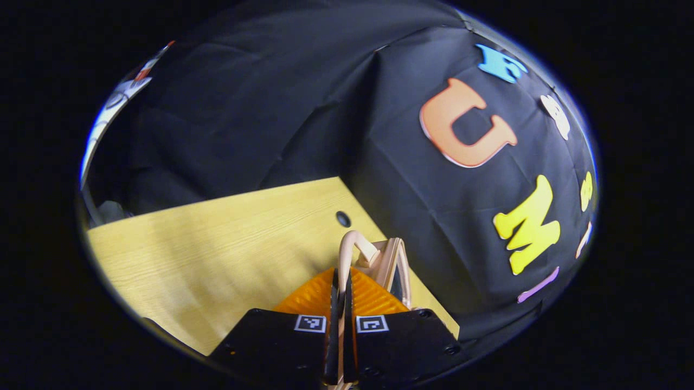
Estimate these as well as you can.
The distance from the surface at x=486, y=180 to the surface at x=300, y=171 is 65 centimetres.
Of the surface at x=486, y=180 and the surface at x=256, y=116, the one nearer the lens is the surface at x=486, y=180.
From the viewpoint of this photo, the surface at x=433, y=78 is 37 centimetres away.
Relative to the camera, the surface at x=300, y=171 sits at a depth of 65 centimetres.
